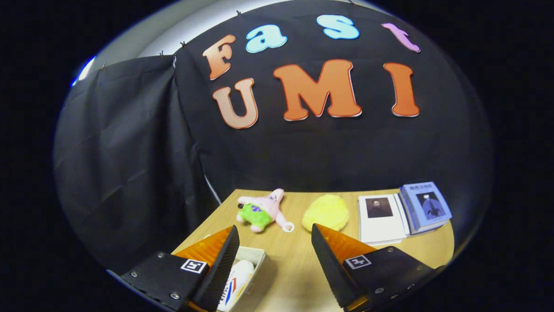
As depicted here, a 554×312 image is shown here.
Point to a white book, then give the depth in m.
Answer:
(379, 217), 0.419 m

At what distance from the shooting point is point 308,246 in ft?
1.381

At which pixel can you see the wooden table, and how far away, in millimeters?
(292, 274), 317 millimeters

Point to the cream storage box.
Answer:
(254, 281)

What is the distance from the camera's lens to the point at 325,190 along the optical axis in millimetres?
815

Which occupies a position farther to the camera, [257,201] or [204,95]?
[204,95]

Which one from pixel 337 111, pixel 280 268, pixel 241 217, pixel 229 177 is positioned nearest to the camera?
pixel 280 268

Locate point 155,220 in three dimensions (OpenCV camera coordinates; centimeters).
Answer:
(-80.7, 47.2, 67.5)

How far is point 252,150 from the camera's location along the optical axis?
0.915 meters

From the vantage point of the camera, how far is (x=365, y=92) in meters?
0.545

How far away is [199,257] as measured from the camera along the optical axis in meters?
0.073

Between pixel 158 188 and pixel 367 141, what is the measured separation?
4.105 ft

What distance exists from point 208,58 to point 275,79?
55.2 centimetres

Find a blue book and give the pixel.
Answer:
[426, 205]

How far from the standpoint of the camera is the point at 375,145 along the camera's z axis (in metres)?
0.612

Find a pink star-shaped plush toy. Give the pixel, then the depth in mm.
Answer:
(264, 209), 539 mm

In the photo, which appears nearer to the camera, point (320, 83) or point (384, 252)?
point (384, 252)

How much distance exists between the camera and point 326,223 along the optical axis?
41.9 centimetres

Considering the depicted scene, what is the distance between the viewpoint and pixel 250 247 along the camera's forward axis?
0.457 metres

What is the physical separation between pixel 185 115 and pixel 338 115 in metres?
1.027

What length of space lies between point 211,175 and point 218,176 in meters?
0.072

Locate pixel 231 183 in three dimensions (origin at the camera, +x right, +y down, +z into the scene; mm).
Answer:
(-350, 242, 1122)
